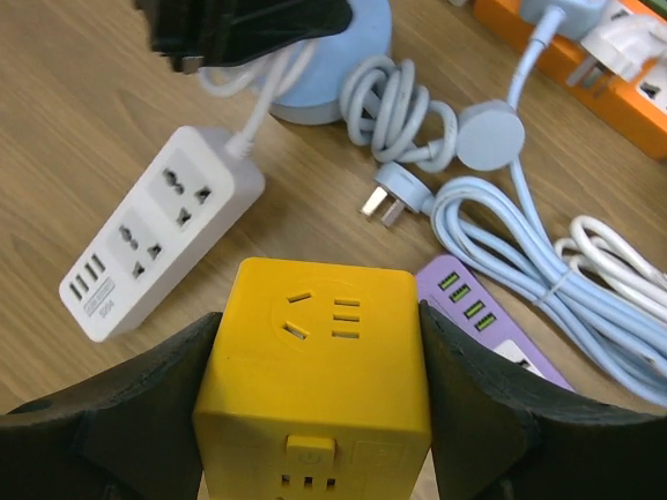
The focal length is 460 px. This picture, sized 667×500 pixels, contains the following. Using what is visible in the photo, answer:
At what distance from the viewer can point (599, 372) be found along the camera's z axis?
0.932 feet

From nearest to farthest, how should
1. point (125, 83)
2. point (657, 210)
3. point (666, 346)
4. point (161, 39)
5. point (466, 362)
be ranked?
point (466, 362)
point (161, 39)
point (666, 346)
point (657, 210)
point (125, 83)

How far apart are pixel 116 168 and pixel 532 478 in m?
0.341

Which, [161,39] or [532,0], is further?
[532,0]

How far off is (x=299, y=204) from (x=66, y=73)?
20.5 centimetres

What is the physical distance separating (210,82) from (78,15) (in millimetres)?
190

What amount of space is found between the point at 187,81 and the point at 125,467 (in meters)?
0.302

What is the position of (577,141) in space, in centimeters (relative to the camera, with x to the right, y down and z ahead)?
(15.7, -7.0, 29.2)

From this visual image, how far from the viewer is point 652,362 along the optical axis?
0.233 m

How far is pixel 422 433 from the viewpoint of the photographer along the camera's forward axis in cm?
10.8

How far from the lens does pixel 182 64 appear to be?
17.0 cm

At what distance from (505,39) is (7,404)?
0.437 meters

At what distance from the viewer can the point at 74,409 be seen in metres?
0.074

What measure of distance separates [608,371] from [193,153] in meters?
0.265

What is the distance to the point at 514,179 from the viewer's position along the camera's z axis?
27.0cm

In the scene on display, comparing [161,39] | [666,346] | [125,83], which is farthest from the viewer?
[125,83]

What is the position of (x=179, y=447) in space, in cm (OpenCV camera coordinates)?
(-3.6, 4.7, 10.7)

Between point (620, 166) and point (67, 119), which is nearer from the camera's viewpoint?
point (620, 166)

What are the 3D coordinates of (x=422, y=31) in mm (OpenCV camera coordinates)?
(60, -147, 307)

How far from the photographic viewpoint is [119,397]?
0.082m

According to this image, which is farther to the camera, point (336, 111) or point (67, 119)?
point (67, 119)

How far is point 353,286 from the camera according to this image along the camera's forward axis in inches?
5.61

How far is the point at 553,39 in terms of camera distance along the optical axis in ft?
0.869
